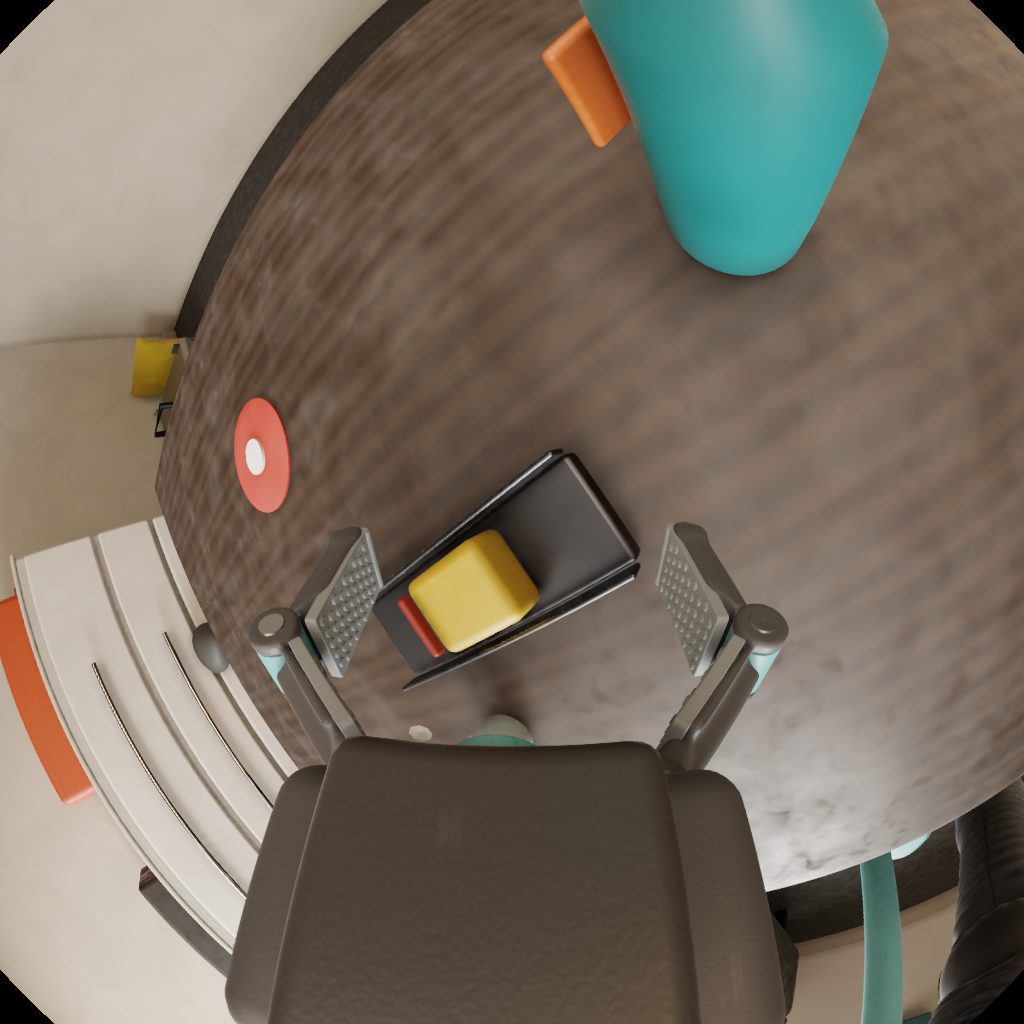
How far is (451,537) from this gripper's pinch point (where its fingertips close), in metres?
0.09

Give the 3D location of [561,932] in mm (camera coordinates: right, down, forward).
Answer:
(3, 29, 18)

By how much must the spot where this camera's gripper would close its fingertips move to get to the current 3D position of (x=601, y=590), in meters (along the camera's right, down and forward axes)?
(0.038, 0.020, 0.041)

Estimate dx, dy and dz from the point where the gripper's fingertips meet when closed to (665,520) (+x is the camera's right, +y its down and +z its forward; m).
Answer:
(0.071, -0.010, 0.051)

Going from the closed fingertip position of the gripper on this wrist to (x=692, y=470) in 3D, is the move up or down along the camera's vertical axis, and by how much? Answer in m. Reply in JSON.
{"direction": "up", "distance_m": 0.033}

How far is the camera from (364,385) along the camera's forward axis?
250mm

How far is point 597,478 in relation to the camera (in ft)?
0.65

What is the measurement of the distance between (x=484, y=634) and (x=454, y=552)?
0.140ft

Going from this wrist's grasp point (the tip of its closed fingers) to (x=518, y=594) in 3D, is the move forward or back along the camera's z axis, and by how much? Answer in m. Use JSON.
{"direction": "forward", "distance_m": 0.054}

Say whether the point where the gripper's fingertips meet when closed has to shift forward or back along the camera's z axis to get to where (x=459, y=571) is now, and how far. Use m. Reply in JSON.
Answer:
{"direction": "forward", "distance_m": 0.055}

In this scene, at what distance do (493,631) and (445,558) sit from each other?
0.138 feet

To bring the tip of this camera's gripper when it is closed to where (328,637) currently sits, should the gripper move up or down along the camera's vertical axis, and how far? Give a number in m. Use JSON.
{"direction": "down", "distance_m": 0.019}

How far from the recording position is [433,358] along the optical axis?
22.3cm

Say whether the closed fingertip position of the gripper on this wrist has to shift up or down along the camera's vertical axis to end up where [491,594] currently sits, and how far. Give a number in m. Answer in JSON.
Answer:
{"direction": "down", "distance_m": 0.023}

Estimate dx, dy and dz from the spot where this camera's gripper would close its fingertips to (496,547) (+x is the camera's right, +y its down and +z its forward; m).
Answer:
(-0.009, 0.003, 0.062)

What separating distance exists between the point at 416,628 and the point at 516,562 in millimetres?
62

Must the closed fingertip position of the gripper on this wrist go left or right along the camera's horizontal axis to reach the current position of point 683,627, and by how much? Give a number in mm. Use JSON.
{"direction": "right", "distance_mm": 49}

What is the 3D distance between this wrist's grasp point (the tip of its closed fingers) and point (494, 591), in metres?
0.06

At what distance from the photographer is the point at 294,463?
30.1 centimetres

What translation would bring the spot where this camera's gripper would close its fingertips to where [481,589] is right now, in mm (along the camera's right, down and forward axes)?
(-16, 21, 52)
